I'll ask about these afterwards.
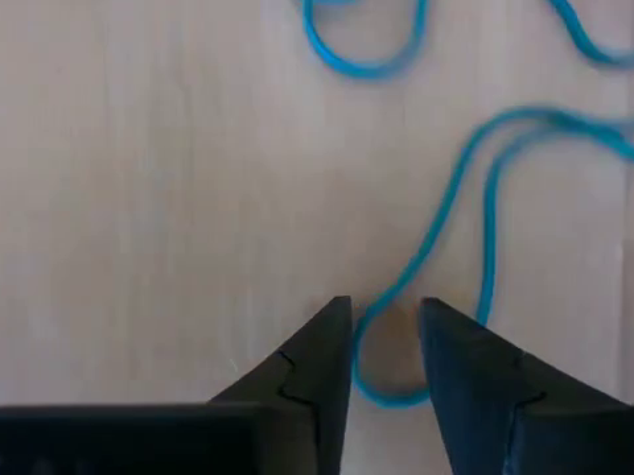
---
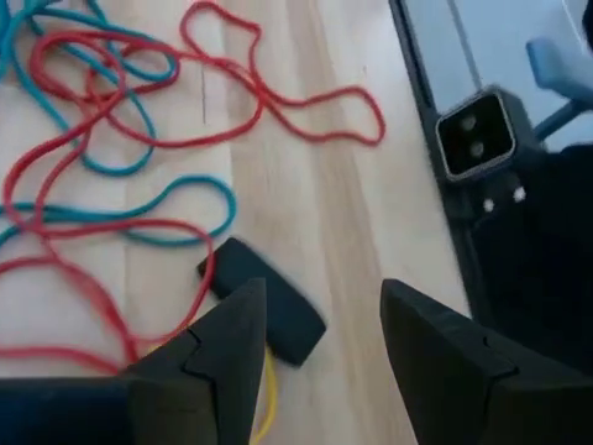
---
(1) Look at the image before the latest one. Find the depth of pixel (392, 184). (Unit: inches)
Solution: 4.2 inches.
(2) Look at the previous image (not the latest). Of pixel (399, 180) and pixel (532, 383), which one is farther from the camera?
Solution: Pixel (399, 180).
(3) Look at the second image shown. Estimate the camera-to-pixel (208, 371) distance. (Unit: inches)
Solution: 2.3 inches.
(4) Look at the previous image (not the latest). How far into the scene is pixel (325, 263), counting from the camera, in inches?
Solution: 4.4 inches.
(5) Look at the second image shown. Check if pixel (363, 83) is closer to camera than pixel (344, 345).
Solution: No.
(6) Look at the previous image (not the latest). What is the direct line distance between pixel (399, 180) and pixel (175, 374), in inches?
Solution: 3.0 inches.
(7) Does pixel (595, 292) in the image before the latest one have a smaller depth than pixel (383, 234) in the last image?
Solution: Yes.
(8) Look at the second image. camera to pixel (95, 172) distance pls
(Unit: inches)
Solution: 5.9 inches.
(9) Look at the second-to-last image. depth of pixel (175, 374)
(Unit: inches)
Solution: 4.5 inches.
